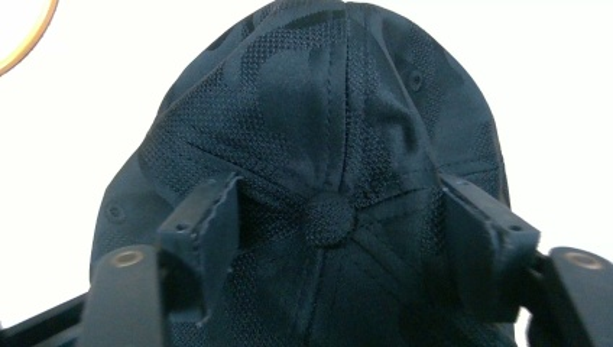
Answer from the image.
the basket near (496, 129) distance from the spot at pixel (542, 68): Basket not visible
Euclidean distance the spot at pixel (555, 162) to the spot at pixel (114, 152): 28.0cm
black cap (x, y): (318, 130)
